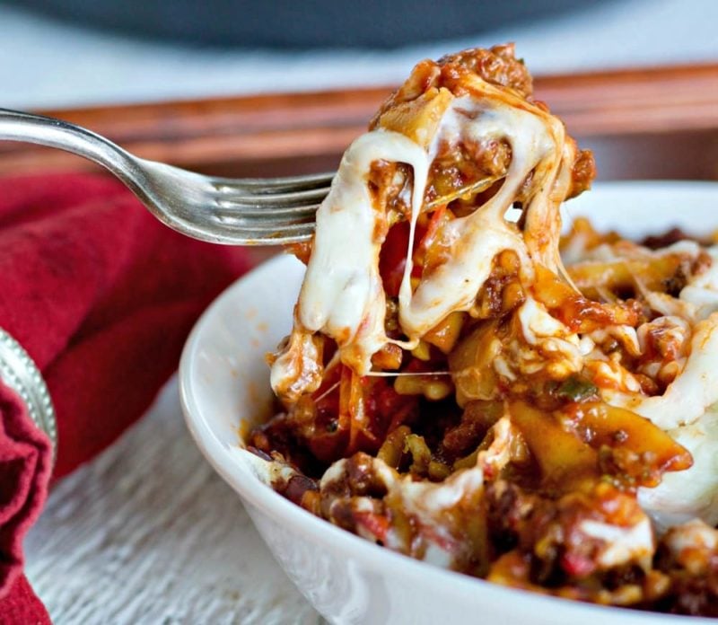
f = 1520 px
length estimate for the melted mozzarella cheese located at x=353, y=253	65 mm
the fork tine located at x=273, y=183 width estimate	4 mm
depth reading for the melted mozzarella cheese located at x=353, y=253	352 mm
